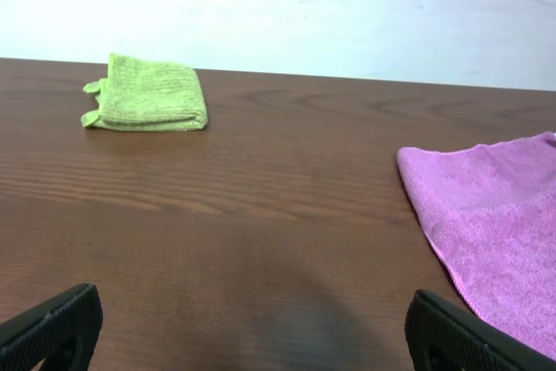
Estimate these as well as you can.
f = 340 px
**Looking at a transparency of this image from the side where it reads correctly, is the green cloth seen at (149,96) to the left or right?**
left

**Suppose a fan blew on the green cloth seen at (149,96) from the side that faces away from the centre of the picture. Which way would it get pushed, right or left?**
right

